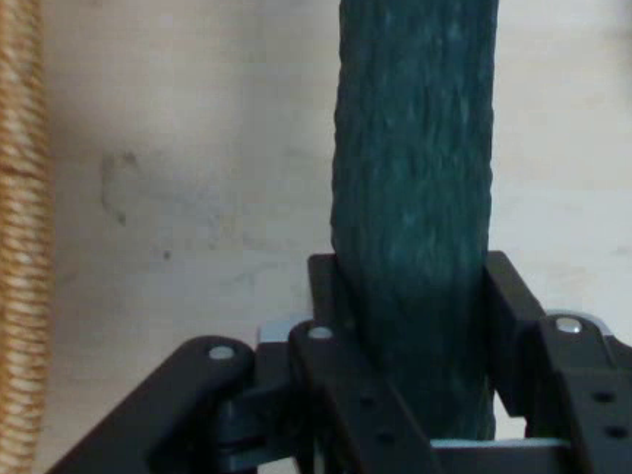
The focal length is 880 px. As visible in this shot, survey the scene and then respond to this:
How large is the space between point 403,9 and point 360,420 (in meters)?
0.089

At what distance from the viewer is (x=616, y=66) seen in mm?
282

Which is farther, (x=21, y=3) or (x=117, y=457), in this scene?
(x=21, y=3)

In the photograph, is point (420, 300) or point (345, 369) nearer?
point (345, 369)

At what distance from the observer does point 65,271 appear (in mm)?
272

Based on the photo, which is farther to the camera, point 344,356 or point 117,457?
point 344,356

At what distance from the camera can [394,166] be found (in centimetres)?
17.6

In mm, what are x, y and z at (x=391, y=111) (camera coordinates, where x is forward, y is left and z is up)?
(176, -15, 25)

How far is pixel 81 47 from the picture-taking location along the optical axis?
0.269 meters

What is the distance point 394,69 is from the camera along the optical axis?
17.5 centimetres

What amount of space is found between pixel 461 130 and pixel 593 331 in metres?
0.049

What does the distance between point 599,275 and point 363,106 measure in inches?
5.44

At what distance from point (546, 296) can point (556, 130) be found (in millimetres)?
52

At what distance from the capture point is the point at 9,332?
0.649 ft

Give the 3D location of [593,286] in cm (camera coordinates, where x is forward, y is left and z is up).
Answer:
(28.5, -8.7, -1.5)

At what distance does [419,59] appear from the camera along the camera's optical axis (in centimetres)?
17.4

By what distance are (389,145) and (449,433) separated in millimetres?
59

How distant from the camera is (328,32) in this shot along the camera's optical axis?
275 millimetres

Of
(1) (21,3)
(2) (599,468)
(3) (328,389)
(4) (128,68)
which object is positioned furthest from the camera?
(4) (128,68)

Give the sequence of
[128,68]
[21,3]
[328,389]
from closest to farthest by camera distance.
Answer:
[328,389]
[21,3]
[128,68]

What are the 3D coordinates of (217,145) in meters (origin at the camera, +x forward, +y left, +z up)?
(0.274, 0.031, 0.029)

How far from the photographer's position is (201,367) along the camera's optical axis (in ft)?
0.462

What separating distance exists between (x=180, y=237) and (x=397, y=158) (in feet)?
0.379
